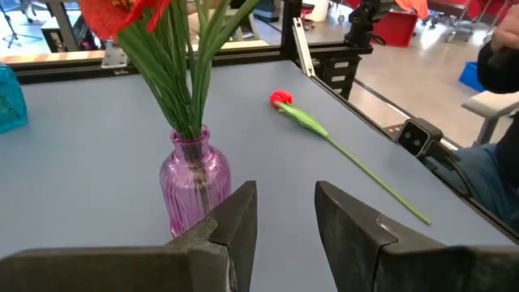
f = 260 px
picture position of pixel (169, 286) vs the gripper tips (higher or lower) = lower
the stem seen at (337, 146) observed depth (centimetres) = 41.4
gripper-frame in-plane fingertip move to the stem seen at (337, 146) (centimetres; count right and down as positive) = +10.8, +8.3
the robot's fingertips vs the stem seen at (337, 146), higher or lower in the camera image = lower
